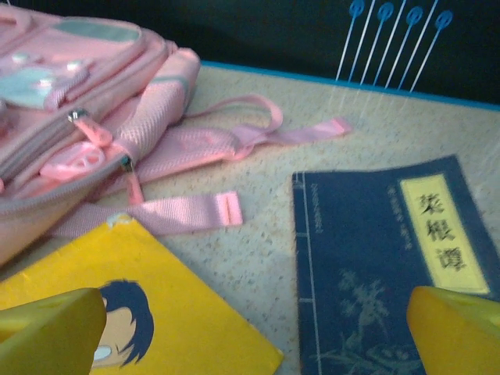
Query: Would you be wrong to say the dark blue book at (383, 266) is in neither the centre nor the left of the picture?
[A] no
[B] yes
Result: [A] no
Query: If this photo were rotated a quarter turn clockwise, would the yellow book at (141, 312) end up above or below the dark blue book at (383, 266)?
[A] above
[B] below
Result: [A] above
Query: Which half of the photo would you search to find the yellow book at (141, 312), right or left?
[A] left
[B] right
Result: [A] left
